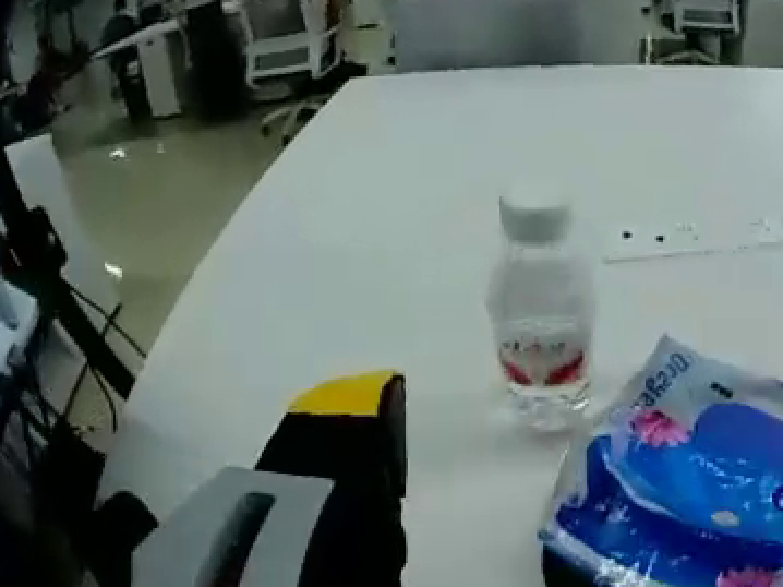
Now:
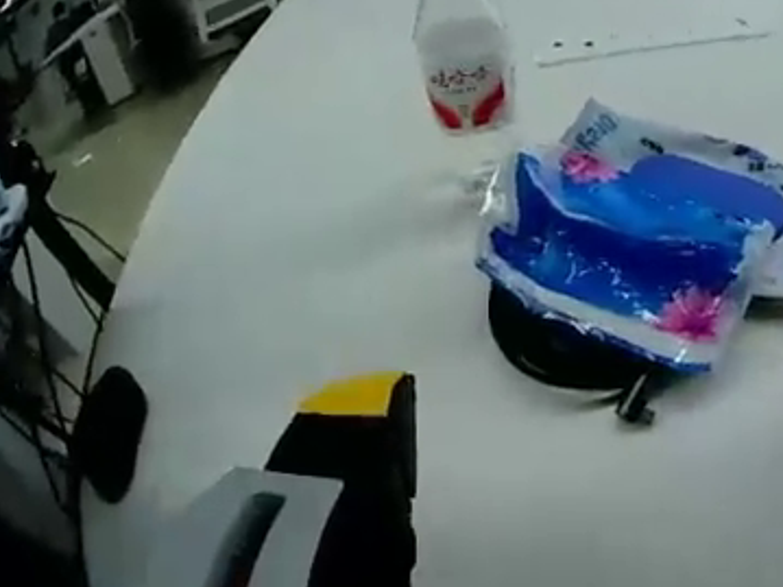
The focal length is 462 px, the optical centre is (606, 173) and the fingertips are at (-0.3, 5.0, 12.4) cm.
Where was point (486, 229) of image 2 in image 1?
[554, 506]
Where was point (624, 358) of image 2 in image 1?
out of view
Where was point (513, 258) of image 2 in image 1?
[577, 530]
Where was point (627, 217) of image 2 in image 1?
[691, 500]
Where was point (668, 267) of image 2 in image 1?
[726, 548]
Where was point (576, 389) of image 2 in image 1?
out of view
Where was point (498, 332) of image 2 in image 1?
out of view
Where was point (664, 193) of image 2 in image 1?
[727, 461]
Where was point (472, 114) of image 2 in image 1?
[544, 377]
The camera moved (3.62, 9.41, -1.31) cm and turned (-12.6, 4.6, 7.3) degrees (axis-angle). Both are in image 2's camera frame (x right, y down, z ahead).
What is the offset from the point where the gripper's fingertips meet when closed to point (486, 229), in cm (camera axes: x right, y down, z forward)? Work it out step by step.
Match in image 1: (554, 506)
Lens distortion: too large to triangulate
Depth by eye: about 22.5 cm
Right of the camera: about -6.0 cm
Down from the camera: about 2.8 cm
From the fingertips = (right, down, depth) - fingertips = (-6.0, 2.8, 22.5) - (-0.3, 5.0, 12.4) = (-5.7, -2.2, 10.1) cm
Between the fingers? no
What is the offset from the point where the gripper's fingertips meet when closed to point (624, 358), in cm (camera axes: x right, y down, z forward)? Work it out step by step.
Match in image 1: out of view, so can't triangulate
Depth by eye: about 20.4 cm
Right of the camera: about 0.8 cm
Down from the camera: about 8.7 cm
From the fingertips = (right, down, depth) - fingertips = (0.8, 8.7, 20.4) - (-0.3, 5.0, 12.4) = (1.1, 3.7, 8.0) cm
Between the fingers? no
